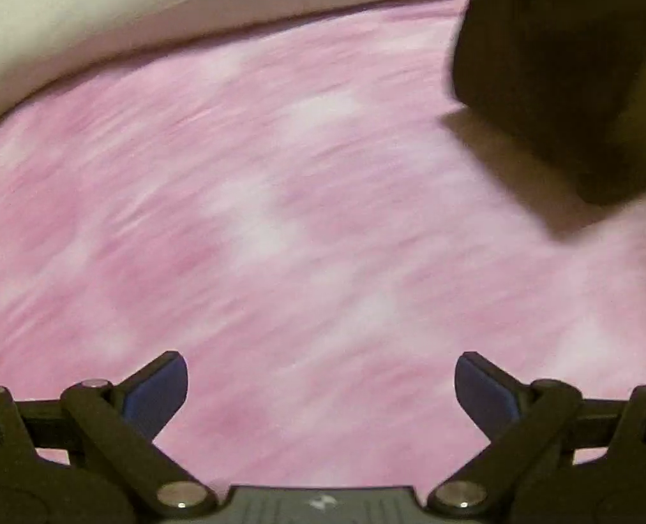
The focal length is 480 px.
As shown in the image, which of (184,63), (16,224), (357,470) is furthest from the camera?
(184,63)

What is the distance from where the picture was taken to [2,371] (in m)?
0.27

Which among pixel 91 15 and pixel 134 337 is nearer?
pixel 134 337

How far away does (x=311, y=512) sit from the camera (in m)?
0.06

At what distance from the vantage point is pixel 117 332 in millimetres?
284

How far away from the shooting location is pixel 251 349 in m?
0.27

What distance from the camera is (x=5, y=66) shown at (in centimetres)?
41.5

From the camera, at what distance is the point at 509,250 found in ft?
0.94

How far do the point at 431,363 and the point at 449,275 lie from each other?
59 millimetres

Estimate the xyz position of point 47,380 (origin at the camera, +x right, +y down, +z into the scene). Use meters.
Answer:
(-0.183, 0.079, 0.267)

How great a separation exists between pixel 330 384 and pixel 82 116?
36.7cm

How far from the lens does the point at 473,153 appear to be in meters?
0.33

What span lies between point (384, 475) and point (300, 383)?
0.07m

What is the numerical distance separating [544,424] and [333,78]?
1.241 ft

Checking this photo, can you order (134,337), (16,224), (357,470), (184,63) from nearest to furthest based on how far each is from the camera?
1. (357,470)
2. (134,337)
3. (16,224)
4. (184,63)

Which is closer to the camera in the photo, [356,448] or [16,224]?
[356,448]

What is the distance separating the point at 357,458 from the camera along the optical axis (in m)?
0.23

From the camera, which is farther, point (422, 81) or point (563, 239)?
point (422, 81)

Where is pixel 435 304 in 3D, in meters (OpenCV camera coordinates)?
(0.066, 0.025, 0.271)

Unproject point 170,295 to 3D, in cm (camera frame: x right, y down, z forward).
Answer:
(-9.9, 2.2, 29.4)

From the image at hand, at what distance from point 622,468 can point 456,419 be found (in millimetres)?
181

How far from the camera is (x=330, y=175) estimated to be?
334 mm

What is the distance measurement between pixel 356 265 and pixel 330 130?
12.8 centimetres
